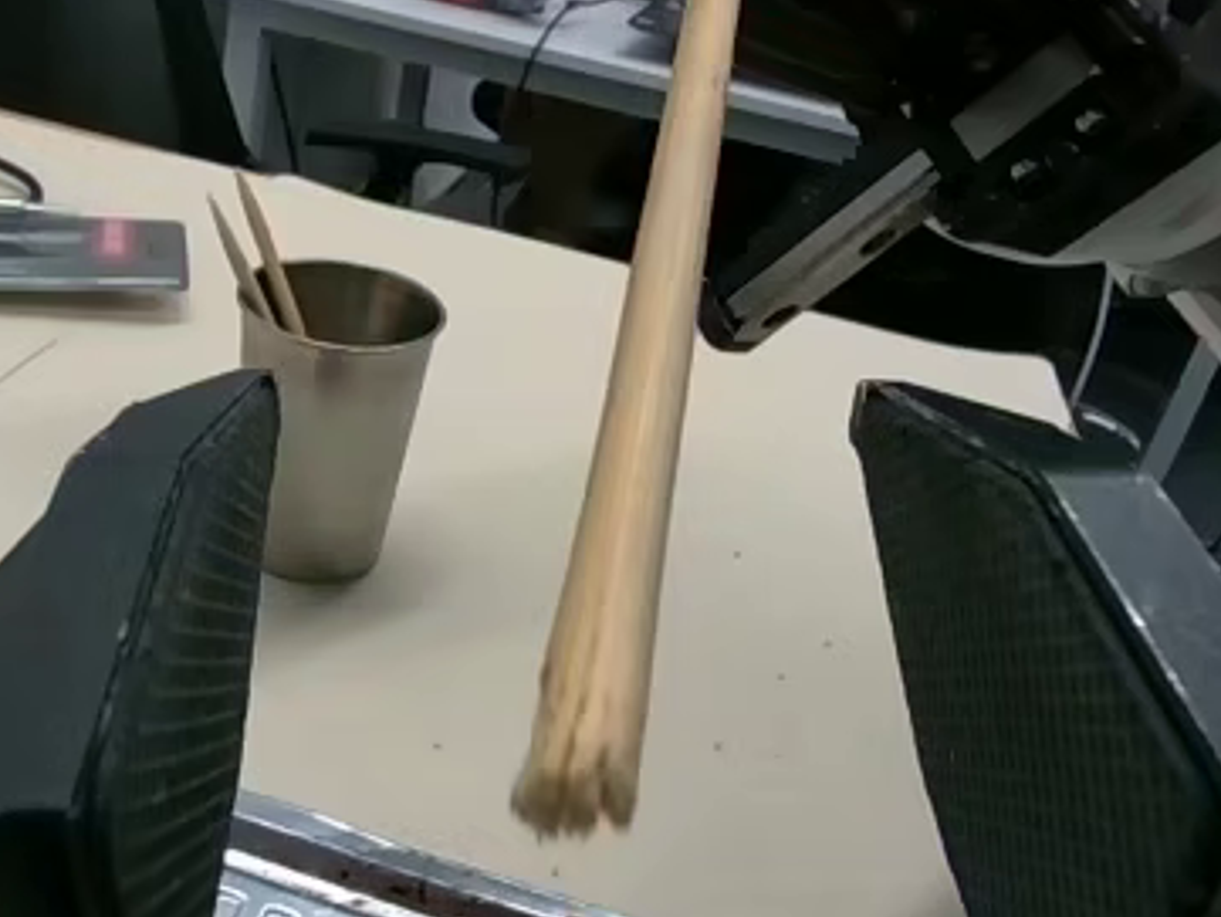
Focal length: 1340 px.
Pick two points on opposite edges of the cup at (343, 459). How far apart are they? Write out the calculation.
Physical size ≈ 10.1 cm
Endpoints: (343, 262), (343, 580)
Size in pixels = 580 - 262 = 318 px
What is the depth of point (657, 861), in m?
0.33
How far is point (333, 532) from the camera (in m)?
0.41
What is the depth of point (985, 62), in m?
0.20
